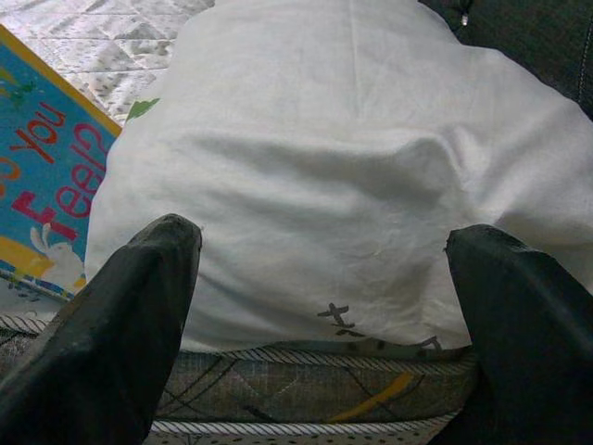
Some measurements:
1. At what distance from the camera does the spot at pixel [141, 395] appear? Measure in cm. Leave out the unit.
6.7
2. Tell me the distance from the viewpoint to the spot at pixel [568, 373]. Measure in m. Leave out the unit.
0.060
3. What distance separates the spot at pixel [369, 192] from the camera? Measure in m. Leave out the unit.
0.182
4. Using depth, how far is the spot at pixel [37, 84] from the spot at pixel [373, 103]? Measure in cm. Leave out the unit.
25.3
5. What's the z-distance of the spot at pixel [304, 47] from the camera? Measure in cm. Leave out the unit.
25.7
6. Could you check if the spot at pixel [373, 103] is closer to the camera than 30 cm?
yes
